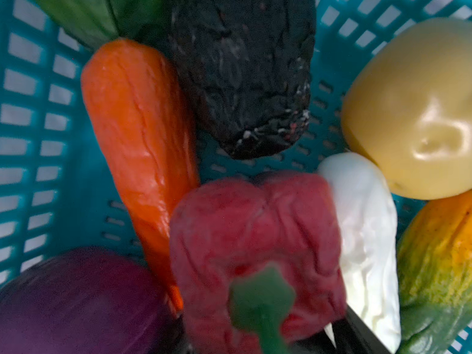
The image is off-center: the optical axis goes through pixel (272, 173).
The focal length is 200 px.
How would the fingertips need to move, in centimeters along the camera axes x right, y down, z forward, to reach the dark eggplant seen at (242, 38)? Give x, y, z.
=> (-0.6, -9.5, -3.2)
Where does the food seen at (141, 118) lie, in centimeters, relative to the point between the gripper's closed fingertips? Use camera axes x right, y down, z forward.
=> (-4.6, -7.7, -1.8)
